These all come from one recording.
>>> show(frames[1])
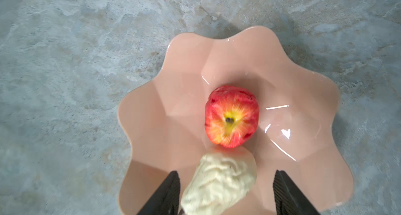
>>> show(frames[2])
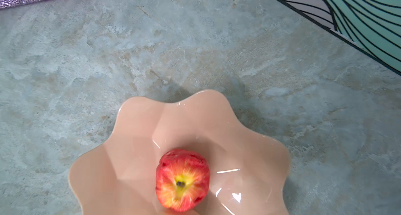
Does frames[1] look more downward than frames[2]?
Yes
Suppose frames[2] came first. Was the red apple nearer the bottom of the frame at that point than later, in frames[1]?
Yes
